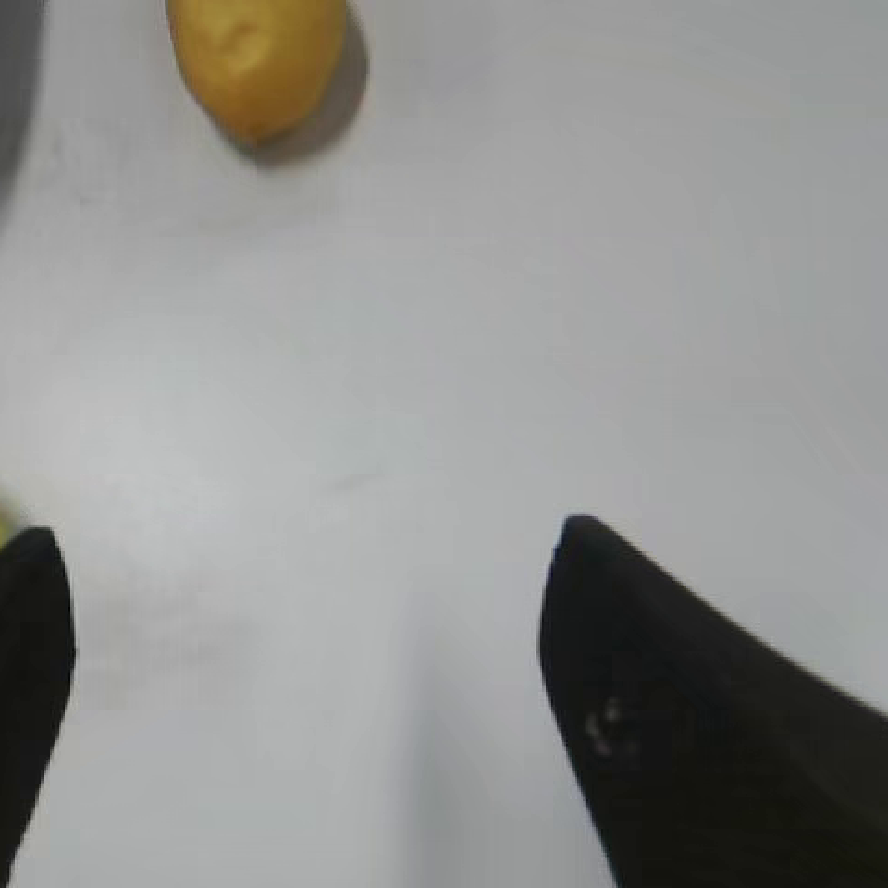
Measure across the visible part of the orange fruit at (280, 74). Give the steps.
Actual span ≈ 5.4 cm
Edges: (182, 74), (335, 74)
Span in pixels = 335 - 182 = 153 px
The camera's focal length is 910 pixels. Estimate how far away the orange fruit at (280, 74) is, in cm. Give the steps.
Depth = focal length · actual span / span in pixels = 910 · 5.4 / 153 = 32.1 cm
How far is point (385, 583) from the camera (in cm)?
28.7
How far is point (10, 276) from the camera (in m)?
0.329
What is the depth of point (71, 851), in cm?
27.9
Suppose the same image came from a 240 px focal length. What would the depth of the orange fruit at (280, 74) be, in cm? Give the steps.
Depth = focal length · actual span / span in pixels = 240 · 5.4 / 153 = 8.5 cm
